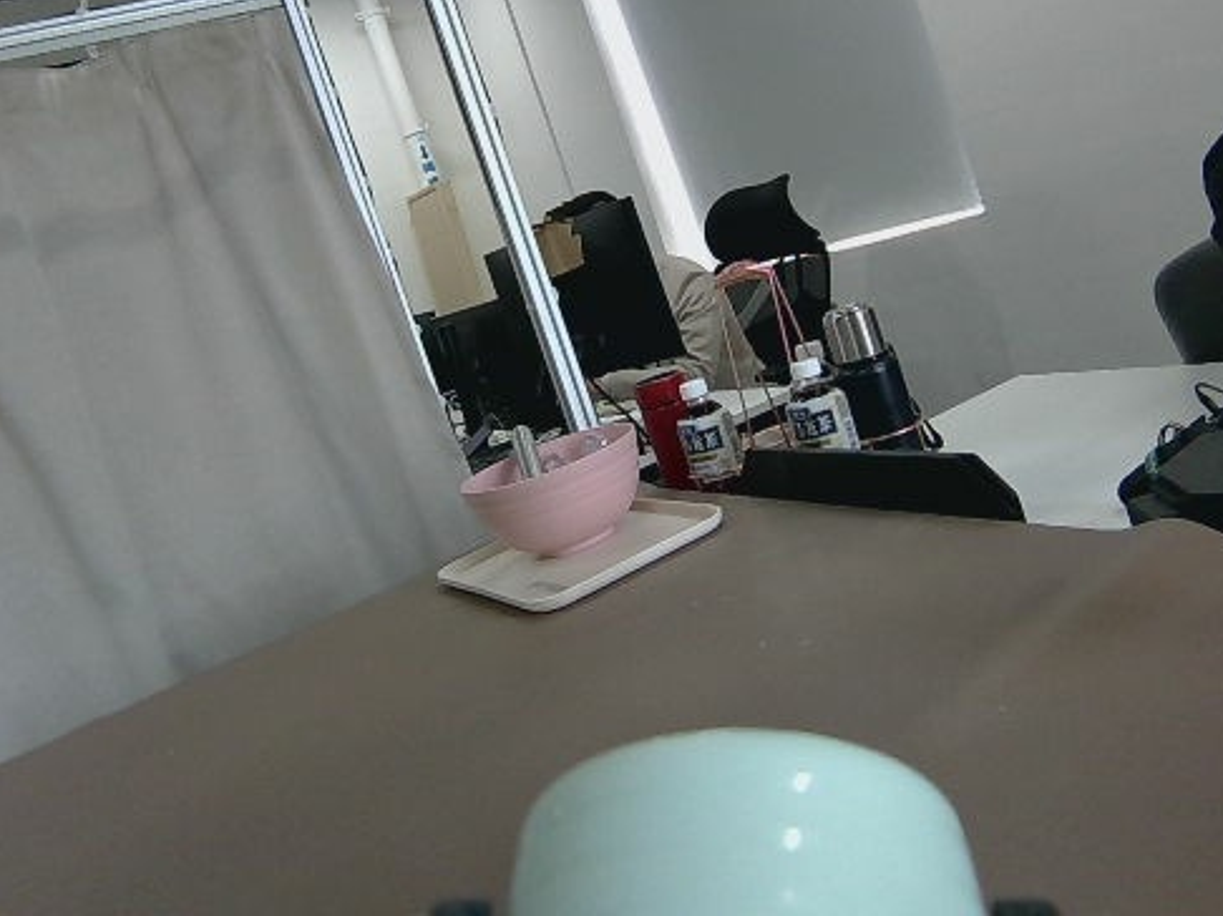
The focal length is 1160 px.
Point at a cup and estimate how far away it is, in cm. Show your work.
Location: (713, 821)
Endpoints: (527, 821), (957, 821)
Size in the image = 957 - 527 = 430 px
Real size ≈ 5.3 cm
Distance from the camera = focal length * real size / size in the image = 1160 * 5.3 / 430 = 14.3 cm
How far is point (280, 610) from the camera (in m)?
1.851
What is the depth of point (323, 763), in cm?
86.3
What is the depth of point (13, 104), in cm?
174.9
